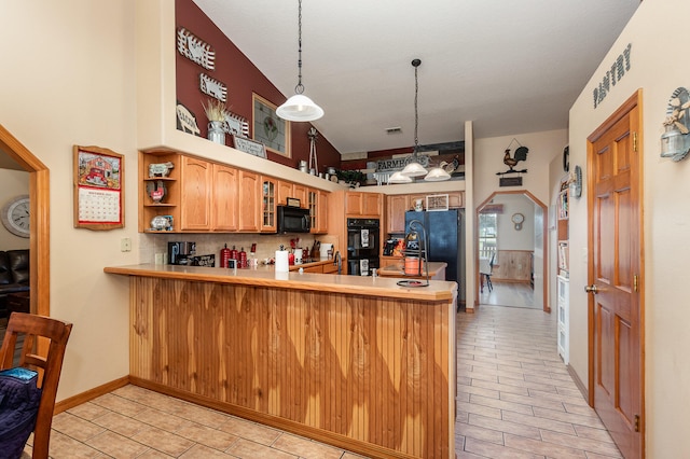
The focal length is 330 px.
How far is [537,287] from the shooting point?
6488 mm

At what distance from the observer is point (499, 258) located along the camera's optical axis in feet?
31.2

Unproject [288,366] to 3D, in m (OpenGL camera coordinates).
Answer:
(-0.40, -0.97, -2.30)

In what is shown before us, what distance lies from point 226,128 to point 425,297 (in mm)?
3292

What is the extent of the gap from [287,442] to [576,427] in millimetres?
2052

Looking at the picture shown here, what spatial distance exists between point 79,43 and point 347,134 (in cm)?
425

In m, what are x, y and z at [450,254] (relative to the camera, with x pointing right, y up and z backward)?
(1.86, -0.45, -5.80)

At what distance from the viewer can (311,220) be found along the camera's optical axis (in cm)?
549

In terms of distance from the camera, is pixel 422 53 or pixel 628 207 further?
pixel 422 53

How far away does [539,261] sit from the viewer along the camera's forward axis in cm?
644

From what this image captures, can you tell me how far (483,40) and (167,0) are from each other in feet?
10.7

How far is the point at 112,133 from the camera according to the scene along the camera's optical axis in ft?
9.50

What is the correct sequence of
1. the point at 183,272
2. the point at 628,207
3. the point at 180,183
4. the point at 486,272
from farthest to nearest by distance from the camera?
the point at 486,272 → the point at 180,183 → the point at 183,272 → the point at 628,207

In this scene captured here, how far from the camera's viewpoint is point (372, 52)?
402 cm

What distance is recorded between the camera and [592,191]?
2574 millimetres

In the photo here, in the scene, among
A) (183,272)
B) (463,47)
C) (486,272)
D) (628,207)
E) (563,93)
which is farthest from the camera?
(486,272)

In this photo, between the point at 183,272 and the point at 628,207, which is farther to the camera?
the point at 183,272

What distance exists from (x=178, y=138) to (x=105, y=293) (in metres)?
1.51

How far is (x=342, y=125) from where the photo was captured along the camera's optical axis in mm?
5957

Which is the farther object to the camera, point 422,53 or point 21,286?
point 21,286

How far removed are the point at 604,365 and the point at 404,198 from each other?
177 inches

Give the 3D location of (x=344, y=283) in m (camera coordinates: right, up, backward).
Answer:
(0.00, -0.33, -2.02)

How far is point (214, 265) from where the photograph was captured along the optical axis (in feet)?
12.8
